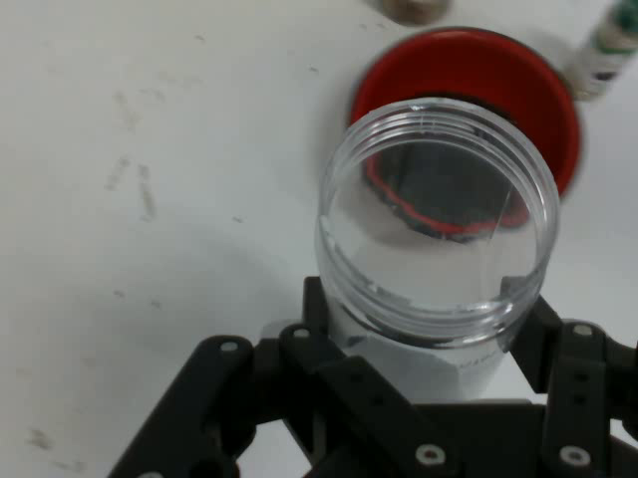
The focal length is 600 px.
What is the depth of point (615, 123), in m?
0.465
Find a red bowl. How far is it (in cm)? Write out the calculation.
Pixel: (481, 67)
Opposite edges: (377, 61), (579, 130)
Size in pixels = √((579 - 377)² + (130 - 61)²) = 213 px
Physical size ≈ 14.0 cm
Depth = focal length × physical size / size in pixels = 600 × 14.0 / 213 = 39.4 cm
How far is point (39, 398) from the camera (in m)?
0.396
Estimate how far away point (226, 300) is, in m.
0.418
